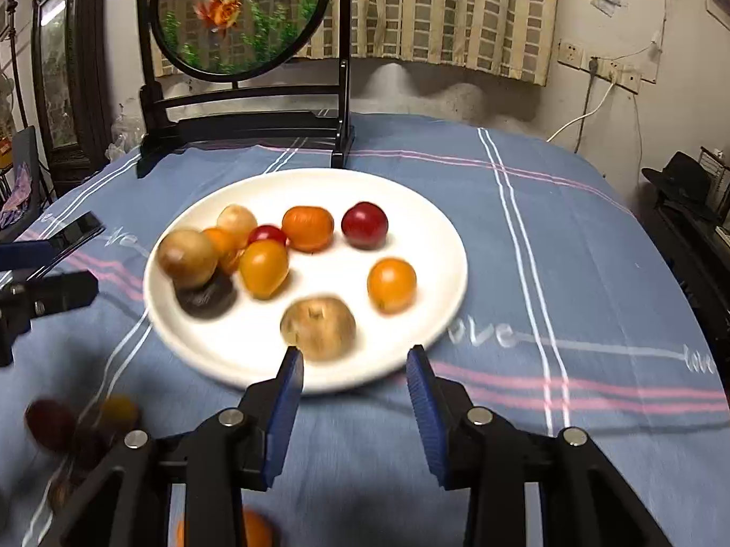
(1) is the smooth orange fruit located at (x=264, y=264) thinner than 0.02 meters across
Solution: No
(2) Along the viewing direction, how far away is the white plate, in m? Digits only.
Solution: 0.207
(3) Determine the physical width of the glossy orange fruit located at (x=391, y=283). I need it in m. Digits only.
Solution: 0.034
(4) How do the black stand located at (x=166, y=134) and the smooth orange fruit located at (x=264, y=264) compare, which is closer to the camera?
Solution: smooth orange fruit
(5) What's the distance to the glossy orange fruit located at (x=391, y=283) from the camera position, in m? Digits only.
Solution: 0.219
(6) In three-dimensional space, how far apart are the glossy orange fruit located at (x=391, y=283) and the smooth orange fruit located at (x=264, y=264), in m? Digits only.
Solution: 0.089
